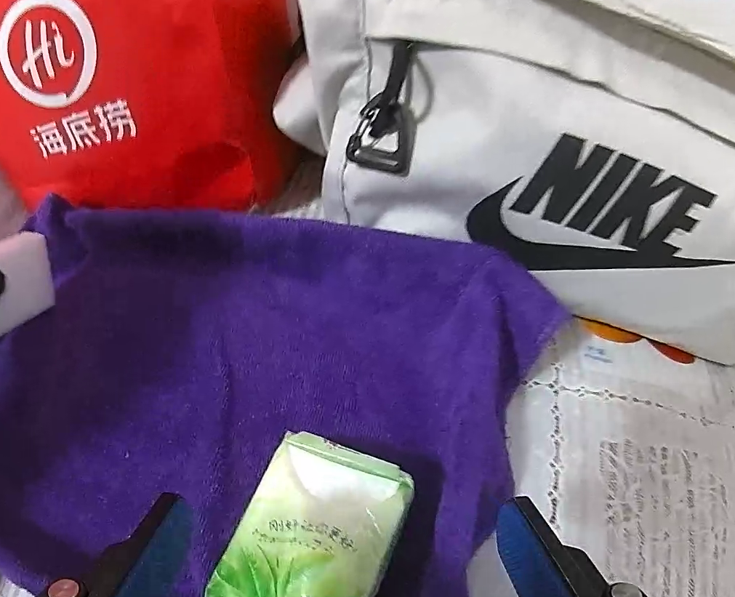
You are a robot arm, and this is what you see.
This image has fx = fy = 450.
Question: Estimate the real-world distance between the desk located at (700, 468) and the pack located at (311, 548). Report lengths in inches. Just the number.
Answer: 7.6

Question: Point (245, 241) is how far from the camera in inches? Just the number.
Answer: 9.5

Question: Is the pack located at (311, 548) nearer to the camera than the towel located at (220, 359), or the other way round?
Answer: pack

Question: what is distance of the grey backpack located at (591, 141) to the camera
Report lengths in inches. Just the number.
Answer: 6.6

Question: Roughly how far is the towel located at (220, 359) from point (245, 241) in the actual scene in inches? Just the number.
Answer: 2.7

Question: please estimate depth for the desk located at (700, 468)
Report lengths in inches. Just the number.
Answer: 6.6

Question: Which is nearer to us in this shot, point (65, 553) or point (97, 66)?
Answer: point (65, 553)

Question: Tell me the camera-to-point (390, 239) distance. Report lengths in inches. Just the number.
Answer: 8.7

